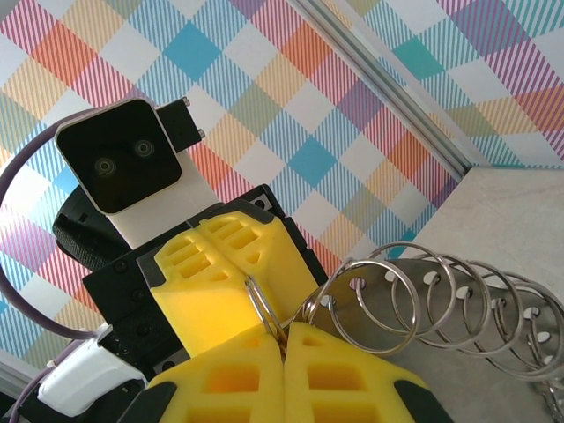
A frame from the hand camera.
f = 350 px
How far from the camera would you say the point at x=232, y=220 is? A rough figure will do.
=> The depth is 6 inches.
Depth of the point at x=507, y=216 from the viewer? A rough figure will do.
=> It's 25 inches away.
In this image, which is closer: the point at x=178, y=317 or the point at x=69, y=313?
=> It looks like the point at x=178, y=317 is nearer.
